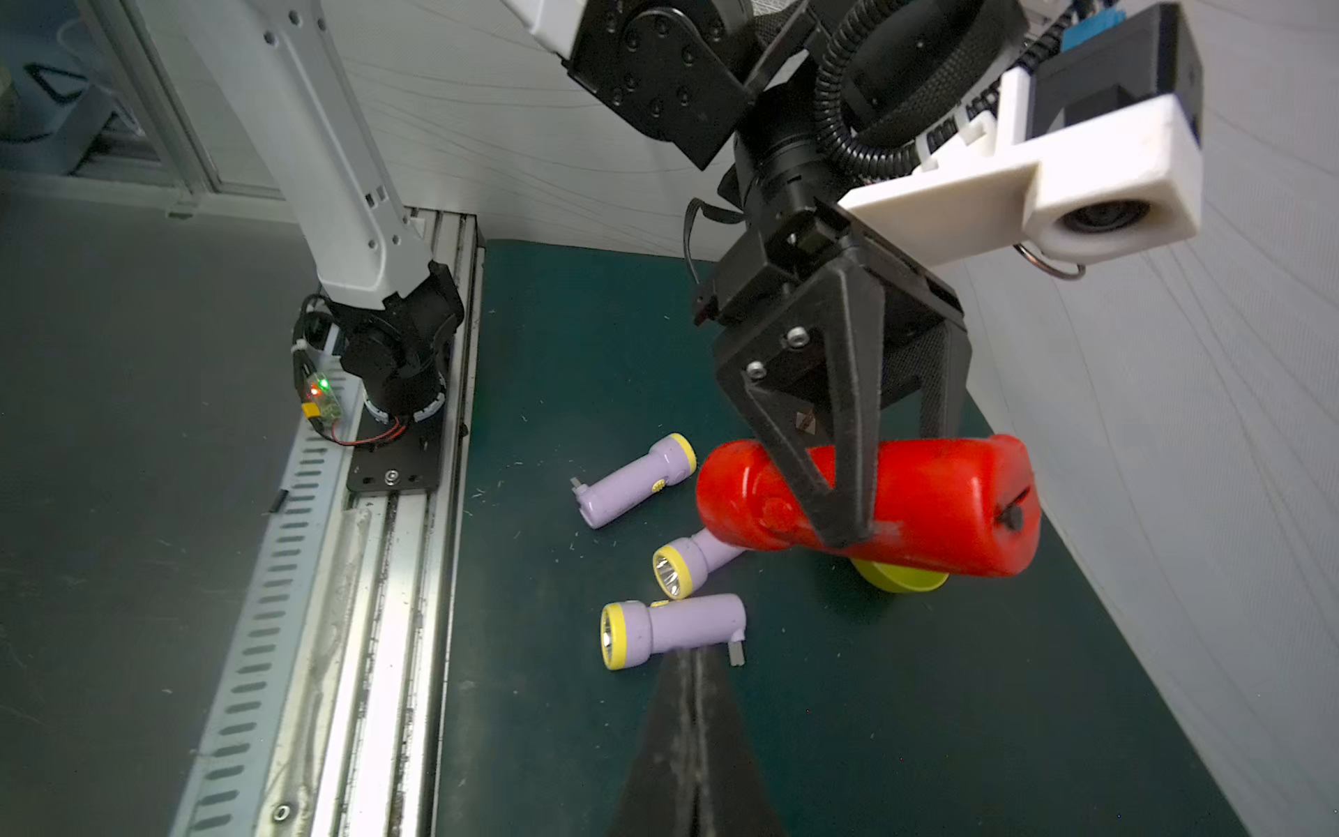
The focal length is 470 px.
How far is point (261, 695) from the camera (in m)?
0.320
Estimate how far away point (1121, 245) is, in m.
0.120
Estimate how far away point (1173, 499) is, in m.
0.531
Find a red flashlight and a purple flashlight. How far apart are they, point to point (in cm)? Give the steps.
Red flashlight: pixel (955, 492), depth ≈ 12.3 cm
Purple flashlight: pixel (662, 469), depth ≈ 48.6 cm
Gap in the image plane ≈ 10.1 cm
Depth gap = 48.6 - 12.3 = 36.3 cm
Total distance = sqrt(gap in the image plane^2 + depth gap^2) = sqrt(10.1^2 + 36.3^2) = 37.7 cm
